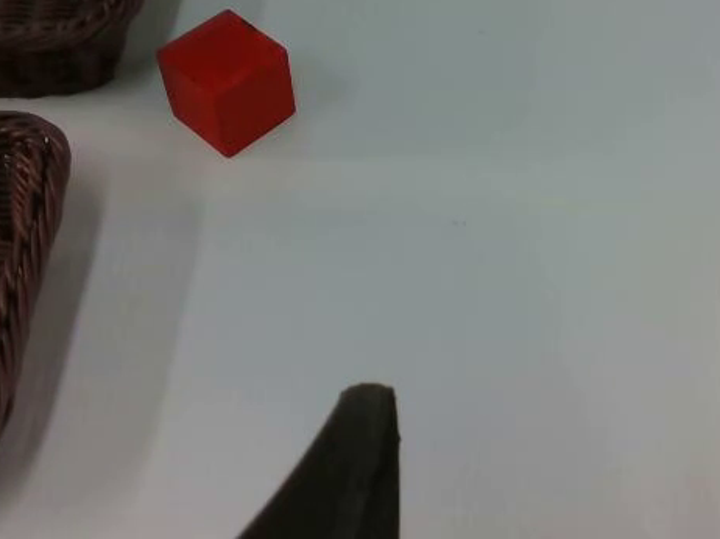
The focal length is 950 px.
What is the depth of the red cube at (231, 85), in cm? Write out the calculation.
Physical size ≈ 6.7 cm
Edge pixels: (193, 28), (264, 132)
Size in the image = √((264 - 193)² + (132 - 28)²) = 126 px
Depth = focal length × physical size / size in the image = 950 × 6.7 / 126 = 50.5 cm
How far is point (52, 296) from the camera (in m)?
0.460
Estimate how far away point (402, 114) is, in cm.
53.8
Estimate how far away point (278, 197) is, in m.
0.499
